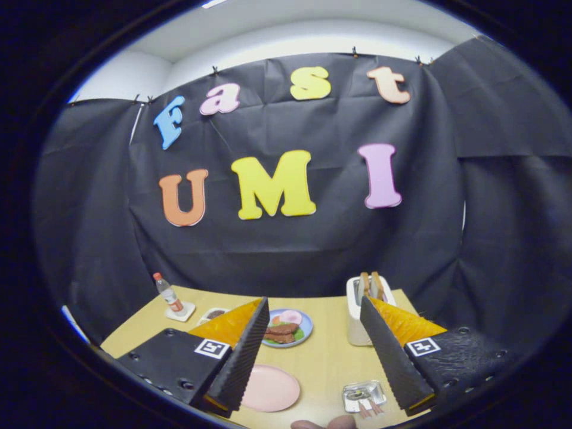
Measured from the camera, is the white square coaster seen at (182, 312) farther than the spot at (361, 166)?
no

The spot at (390, 113) — depth? Report lengths in millimetres.
698 mm

Depth reading at the spot at (404, 247)? Report lengths in millimetres.
738 mm

How much is the distance from the spot at (196, 139) to the white square coaster seen at (182, 312)? Report lengths in millimetres.
904 mm

I need to know which of the spot at (364, 348) and the spot at (333, 340) is farther from the camera.
the spot at (333, 340)

What is the distance between the camera and the spot at (293, 208)? Report lengths in millimetres.
812 mm

From this vantage point, how far off is the spot at (196, 139)? Report lengths in millimetres.
846 mm

